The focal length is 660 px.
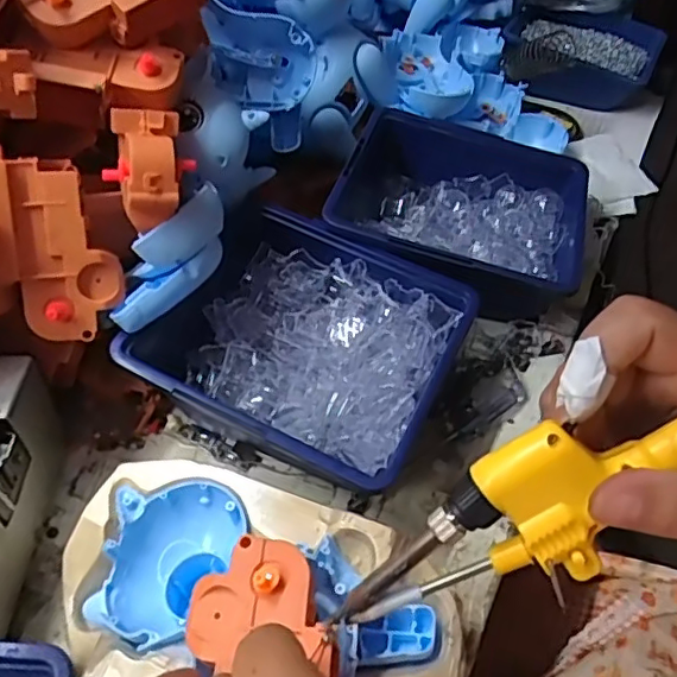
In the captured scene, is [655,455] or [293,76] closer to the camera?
[655,455]

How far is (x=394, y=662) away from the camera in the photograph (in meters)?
0.296

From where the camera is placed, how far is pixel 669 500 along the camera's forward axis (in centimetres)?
20.8

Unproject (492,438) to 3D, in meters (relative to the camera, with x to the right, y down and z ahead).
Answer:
(0.092, 0.059, 0.397)

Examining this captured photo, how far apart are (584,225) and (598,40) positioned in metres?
0.279

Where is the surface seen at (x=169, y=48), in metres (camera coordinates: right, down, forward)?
(-0.097, -0.167, 0.372)

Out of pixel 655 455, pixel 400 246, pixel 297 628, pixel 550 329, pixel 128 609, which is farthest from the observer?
pixel 550 329

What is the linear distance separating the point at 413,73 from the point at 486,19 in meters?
0.107

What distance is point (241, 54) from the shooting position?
443 millimetres

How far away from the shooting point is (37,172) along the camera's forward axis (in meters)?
0.327

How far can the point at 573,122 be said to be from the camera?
59.8 cm

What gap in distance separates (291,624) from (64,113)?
289 mm

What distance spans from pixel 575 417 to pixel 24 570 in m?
0.296

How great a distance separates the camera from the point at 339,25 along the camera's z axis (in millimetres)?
500

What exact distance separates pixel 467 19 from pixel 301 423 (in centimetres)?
45.4

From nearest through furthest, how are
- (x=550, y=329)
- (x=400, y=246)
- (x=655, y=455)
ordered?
(x=655, y=455)
(x=400, y=246)
(x=550, y=329)

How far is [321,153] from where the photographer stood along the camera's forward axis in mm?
509

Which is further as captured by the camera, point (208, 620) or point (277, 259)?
point (277, 259)

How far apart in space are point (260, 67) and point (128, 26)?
114 mm

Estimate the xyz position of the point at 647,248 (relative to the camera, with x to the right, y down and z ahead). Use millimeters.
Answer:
(731, -212, 1519)

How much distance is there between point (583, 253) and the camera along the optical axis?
1.524ft

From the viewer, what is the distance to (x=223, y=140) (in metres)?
0.392

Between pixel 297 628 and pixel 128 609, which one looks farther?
pixel 128 609
